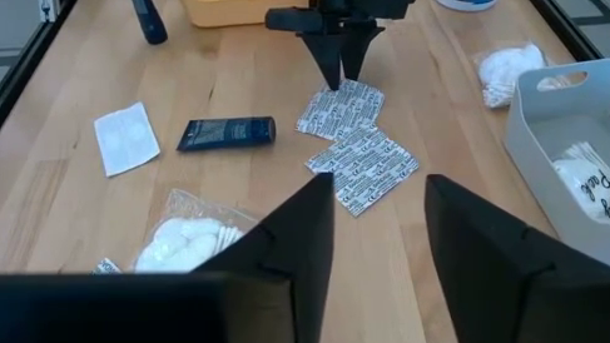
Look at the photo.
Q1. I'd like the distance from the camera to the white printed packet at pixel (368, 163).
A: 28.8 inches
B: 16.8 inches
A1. B

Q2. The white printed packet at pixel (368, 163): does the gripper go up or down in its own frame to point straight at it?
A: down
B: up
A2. A

